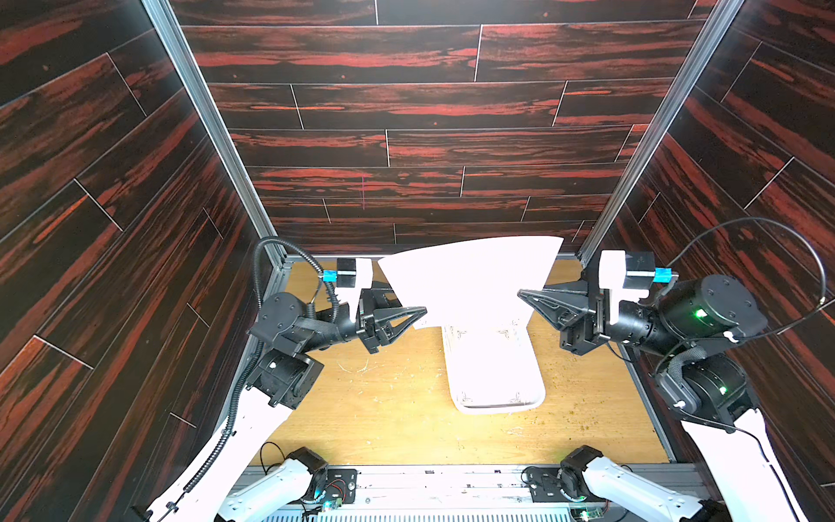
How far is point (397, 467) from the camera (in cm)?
78.4
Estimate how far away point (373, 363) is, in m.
0.953
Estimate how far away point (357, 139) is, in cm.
88.8
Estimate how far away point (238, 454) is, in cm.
41.0
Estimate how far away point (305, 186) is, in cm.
101.8
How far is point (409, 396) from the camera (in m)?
0.893
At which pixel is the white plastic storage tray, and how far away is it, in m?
(494, 368), 0.866 m
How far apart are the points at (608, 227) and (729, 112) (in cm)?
46.3
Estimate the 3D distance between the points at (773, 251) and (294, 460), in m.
1.007
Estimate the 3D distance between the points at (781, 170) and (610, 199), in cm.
47.6
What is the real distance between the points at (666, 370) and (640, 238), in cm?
72.1
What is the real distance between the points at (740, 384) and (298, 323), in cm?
52.8
